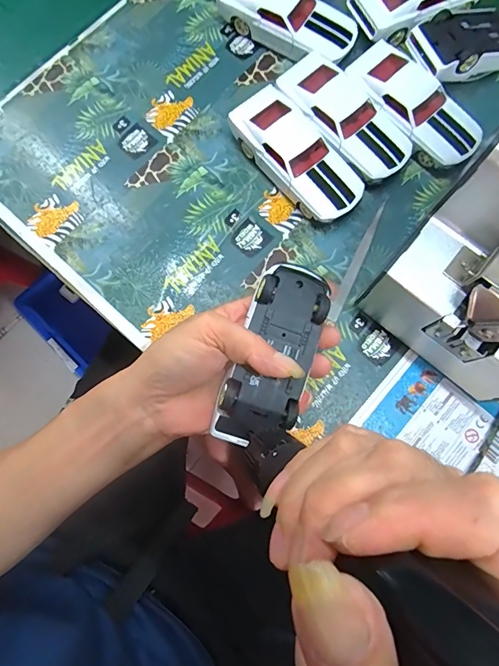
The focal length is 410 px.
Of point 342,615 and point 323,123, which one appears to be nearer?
point 342,615

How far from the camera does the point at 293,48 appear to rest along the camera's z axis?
37.5 cm

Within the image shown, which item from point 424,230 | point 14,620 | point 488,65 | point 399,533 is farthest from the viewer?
point 488,65

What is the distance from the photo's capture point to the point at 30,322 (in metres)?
1.031

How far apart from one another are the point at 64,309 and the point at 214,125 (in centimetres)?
83.4

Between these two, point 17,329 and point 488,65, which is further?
point 17,329

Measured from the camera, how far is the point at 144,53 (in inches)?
15.18

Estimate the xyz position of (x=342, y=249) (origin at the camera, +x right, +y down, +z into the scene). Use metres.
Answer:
(0.080, -0.072, 0.348)

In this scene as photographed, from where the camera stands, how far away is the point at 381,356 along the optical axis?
33.0cm

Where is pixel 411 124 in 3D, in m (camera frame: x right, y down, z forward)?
(0.139, -0.178, 0.346)

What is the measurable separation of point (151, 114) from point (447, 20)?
0.270m

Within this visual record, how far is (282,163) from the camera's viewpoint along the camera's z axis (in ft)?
1.093

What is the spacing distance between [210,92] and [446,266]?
0.272 meters

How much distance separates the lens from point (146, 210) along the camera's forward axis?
0.356 metres

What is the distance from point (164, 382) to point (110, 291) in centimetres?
12.8

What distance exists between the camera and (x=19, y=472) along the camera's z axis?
0.926ft

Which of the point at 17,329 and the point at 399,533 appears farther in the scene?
the point at 17,329

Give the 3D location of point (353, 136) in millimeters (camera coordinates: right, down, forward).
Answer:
(88, -167, 343)

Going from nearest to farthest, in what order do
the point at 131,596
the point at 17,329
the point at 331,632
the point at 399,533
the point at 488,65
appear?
1. the point at 331,632
2. the point at 399,533
3. the point at 488,65
4. the point at 131,596
5. the point at 17,329

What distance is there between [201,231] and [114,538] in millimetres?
331

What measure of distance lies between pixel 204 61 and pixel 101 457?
365 millimetres

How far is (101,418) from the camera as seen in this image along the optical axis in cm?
26.7

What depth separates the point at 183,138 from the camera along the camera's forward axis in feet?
1.216
